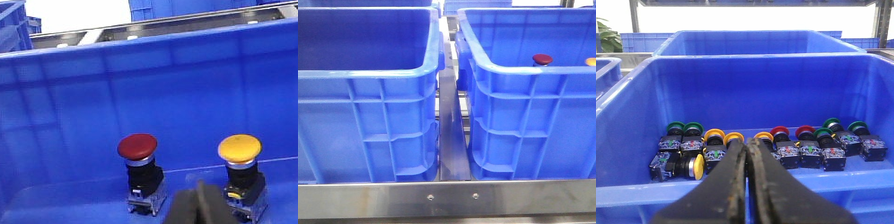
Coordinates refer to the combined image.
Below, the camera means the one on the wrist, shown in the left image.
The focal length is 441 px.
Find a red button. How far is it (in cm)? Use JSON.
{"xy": [139, 147], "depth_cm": 42.5}
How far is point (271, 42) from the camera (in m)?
0.45
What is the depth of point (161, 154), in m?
0.50
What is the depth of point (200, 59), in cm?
45.3
